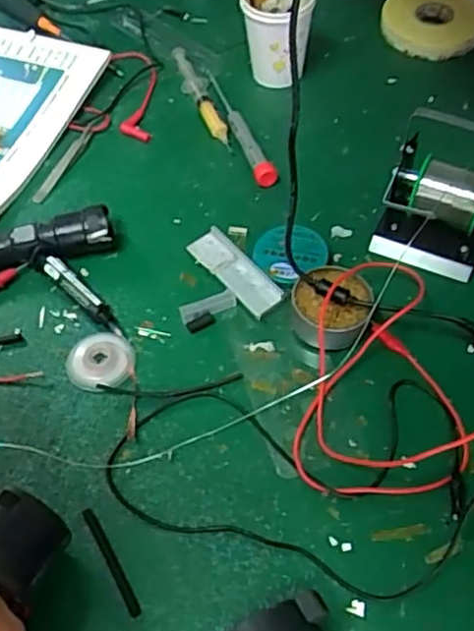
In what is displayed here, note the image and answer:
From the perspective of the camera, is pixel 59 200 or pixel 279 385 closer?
pixel 279 385

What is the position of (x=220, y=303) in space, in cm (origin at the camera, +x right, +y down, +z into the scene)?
(-1.4, -1.0, 56.4)

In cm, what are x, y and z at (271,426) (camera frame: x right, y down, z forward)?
(2.6, 8.3, 50.2)

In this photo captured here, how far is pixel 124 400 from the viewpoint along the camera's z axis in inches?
20.51

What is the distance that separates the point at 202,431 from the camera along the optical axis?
1.656 feet

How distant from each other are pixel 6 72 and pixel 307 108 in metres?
0.33

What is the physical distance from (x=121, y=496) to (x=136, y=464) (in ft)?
0.08

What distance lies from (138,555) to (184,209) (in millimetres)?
318

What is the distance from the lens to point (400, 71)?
75.3cm

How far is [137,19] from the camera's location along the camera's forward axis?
2.719ft

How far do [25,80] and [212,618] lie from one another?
595 millimetres

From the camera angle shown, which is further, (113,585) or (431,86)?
(431,86)

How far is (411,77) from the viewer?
29.07 inches

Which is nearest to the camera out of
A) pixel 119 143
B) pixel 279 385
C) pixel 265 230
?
pixel 279 385

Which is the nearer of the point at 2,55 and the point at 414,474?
the point at 414,474

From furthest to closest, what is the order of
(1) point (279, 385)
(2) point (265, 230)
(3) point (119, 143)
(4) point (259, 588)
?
(3) point (119, 143) → (2) point (265, 230) → (1) point (279, 385) → (4) point (259, 588)

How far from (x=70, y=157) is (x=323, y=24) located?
1.138ft

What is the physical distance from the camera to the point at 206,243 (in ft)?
1.96

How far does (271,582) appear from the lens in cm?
44.0

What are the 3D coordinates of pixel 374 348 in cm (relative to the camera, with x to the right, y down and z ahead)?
(11.0, 2.7, 53.8)

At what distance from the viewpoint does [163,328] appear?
55.9 cm

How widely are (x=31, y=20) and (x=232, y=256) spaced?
0.45m

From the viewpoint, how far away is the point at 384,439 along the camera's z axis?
0.49 meters
